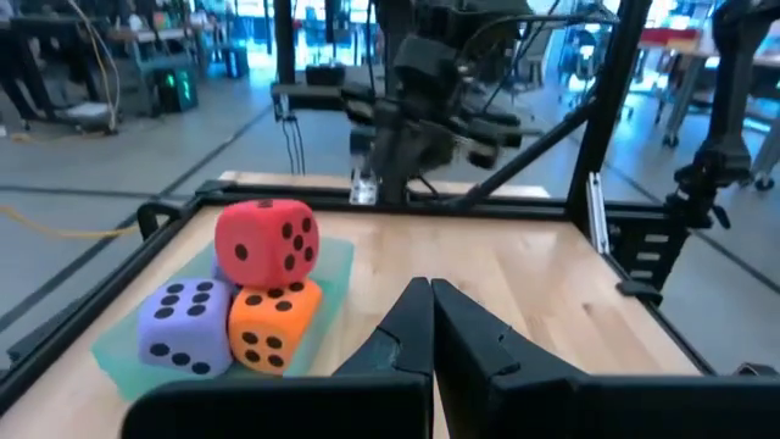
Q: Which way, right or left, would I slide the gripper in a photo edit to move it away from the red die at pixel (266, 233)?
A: Right
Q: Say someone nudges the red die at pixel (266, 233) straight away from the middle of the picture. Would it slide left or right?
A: Left
